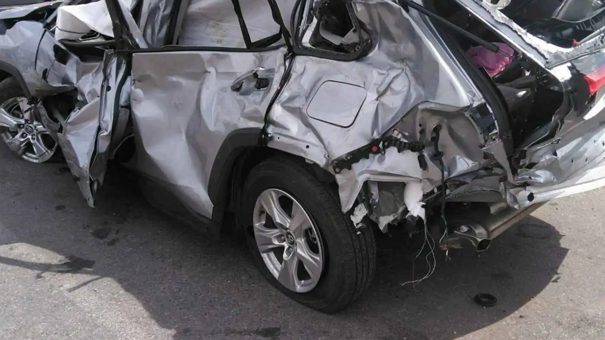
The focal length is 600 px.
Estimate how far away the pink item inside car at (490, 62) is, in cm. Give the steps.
Endpoints: (471, 46), (502, 71)
Actual span ≈ 20.9 cm
Span in pixels = √((502 - 471)² + (71 - 46)²) = 40 px
Depth = focal length · actual span / span in pixels = 600 · 20.9 / 40 = 313.5 cm
